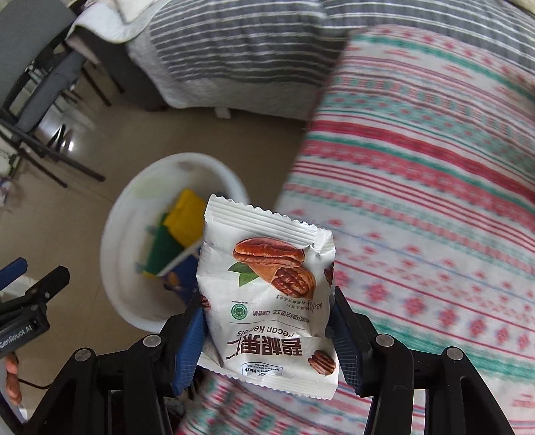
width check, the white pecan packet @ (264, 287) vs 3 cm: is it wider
Yes.

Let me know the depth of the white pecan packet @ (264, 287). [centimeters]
10.0

